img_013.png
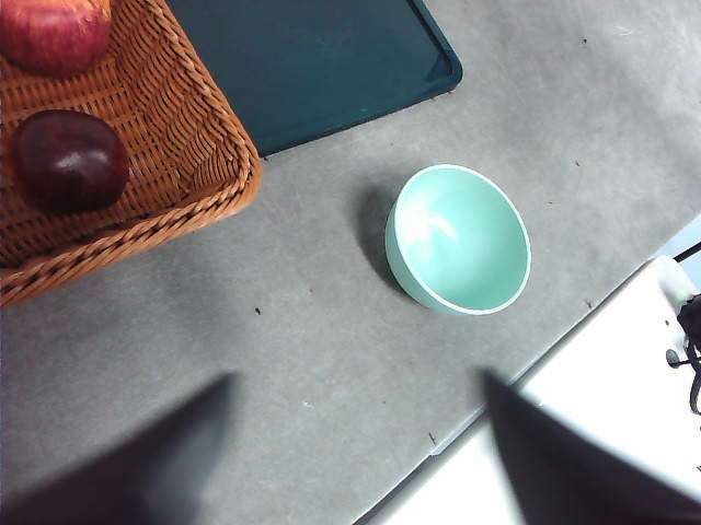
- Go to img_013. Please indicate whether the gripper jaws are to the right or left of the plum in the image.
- right
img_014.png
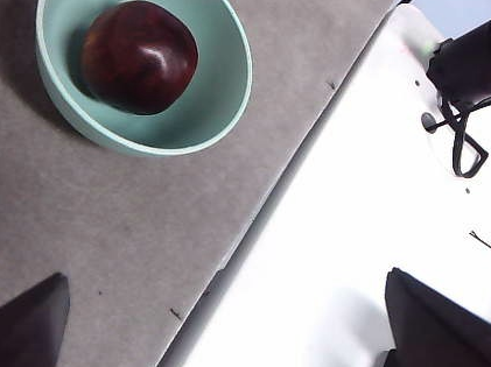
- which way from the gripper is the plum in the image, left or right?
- left
